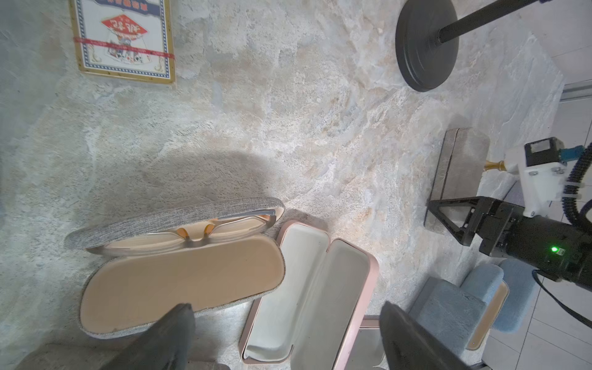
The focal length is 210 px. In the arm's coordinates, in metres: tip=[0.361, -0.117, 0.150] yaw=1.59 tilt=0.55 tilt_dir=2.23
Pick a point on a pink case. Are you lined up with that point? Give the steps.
Pink case: pixel (331, 274)
Going straight down, the gripper lands at: (233, 233)
Error right in the picture ≈ 0.107 m
Error up in the picture ≈ -0.058 m
Picture right, in the arm's axes = (cos(yaw), sin(yaw)) = (cos(1.59), sin(1.59)) = (-0.019, 1.000)
Picture up, in the arm's axes = (-sin(yaw), cos(yaw)) = (-1.000, -0.019)
Move = error right × picture right + error up × picture up = 0.107 × (-0.019, 1.000) + (-0.058) × (-1.000, -0.019) = (0.056, 0.108) m
Goal = tip + move = (0.361, -0.117) + (0.056, 0.108) = (0.417, -0.009) m
Length of the move = √(0.056² + 0.108²) = 0.122 m
Lined up (within 0.02 m)? 0.122 ≥ 0.02, so no
